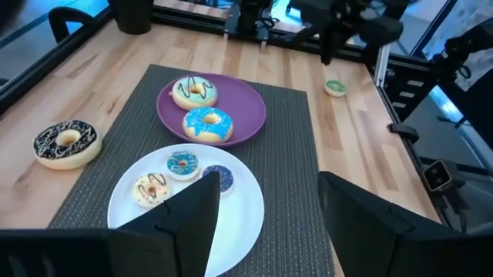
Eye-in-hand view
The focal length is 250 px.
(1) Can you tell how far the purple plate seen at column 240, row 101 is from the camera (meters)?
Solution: Depth: 0.511 m.
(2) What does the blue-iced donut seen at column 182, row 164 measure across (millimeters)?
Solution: 44 mm or so.
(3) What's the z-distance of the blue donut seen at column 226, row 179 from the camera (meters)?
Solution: Its depth is about 0.363 m.
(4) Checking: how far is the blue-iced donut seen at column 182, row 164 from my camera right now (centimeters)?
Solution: I'd say 36.8 cm.
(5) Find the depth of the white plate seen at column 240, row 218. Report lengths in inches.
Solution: That's 13.4 in.
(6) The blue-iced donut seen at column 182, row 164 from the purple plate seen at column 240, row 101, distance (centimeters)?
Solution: About 20.1 cm apart.
